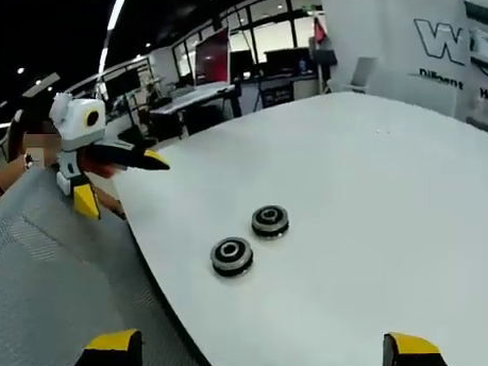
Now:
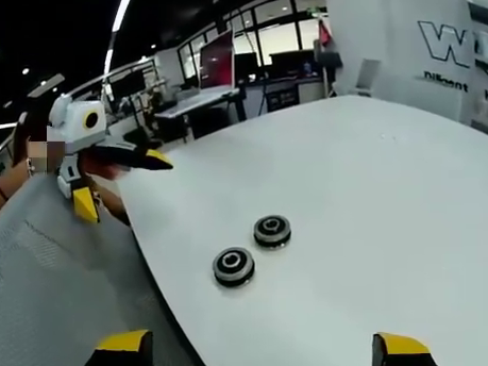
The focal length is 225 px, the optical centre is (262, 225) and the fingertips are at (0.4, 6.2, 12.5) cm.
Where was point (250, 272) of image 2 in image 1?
[248, 262]
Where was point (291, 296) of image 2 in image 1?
[291, 287]
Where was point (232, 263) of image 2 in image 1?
[230, 252]
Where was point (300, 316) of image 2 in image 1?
[300, 308]
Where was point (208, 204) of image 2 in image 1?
[205, 197]
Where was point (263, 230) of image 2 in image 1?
[261, 220]
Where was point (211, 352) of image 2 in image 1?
[210, 344]
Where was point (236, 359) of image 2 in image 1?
[236, 351]
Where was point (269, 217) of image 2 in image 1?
[267, 207]
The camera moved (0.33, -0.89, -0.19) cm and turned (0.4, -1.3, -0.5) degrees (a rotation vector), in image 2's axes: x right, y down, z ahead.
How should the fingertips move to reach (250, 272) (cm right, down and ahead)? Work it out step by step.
Same point in image 1: (248, 262)
Lens distortion: small
Without the rotation = (248, 262) rotated by (-0.4, 1.3, 0.5) degrees = (253, 263)
Shift in y = 263 - 272 = -9 px, too small to triangulate
Depth ≈ 22.4 cm
Right of the camera = (x - centre x) * depth / focal length = (250 - 262) * 22.4 / 225 = -1.2 cm
Down from the camera = (y - centre y) * depth / focal length = (272 - 225) * 22.4 / 225 = 4.7 cm
From the fingertips = (right, down, depth) - fingertips = (-1.2, 4.7, 22.4) - (0.4, 6.2, 12.5) = (-1.6, -1.5, 9.9) cm
Between the fingers? no
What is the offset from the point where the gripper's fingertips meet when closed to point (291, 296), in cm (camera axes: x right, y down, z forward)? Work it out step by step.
Same point in image 1: (291, 287)
Lens distortion: small
Without the rotation = (291, 287) rotated by (-0.4, 1.3, 0.5) degrees = (296, 289)
Shift in y = 289 - 296 = -7 px, too small to triangulate
Depth ≈ 20.7 cm
Right of the camera ≈ 2.8 cm
Down from the camera ≈ 6.7 cm
From the fingertips = (right, down, depth) - fingertips = (2.8, 6.7, 20.7) - (0.4, 6.2, 12.5) = (2.4, 0.5, 8.2) cm
Between the fingers? no
